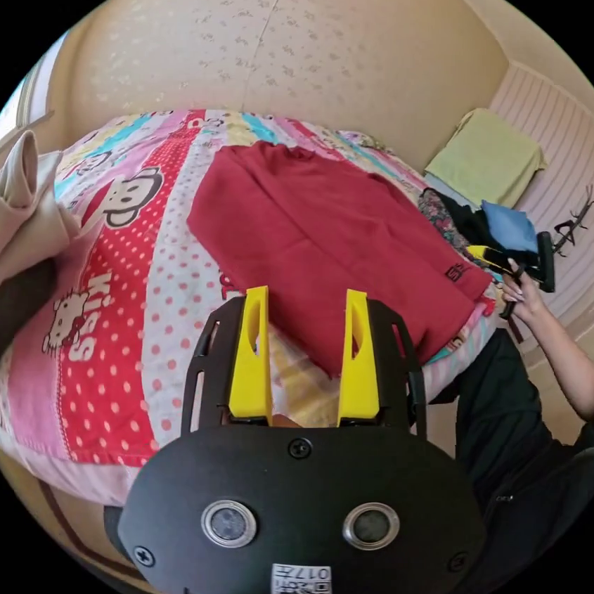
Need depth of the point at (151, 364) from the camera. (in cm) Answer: 13.9
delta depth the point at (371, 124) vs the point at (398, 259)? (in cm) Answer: 95.9
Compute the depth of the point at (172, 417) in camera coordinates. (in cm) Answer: 12.2
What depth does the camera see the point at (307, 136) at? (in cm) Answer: 93.2
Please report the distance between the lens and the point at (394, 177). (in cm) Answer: 85.0
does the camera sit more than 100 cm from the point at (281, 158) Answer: no
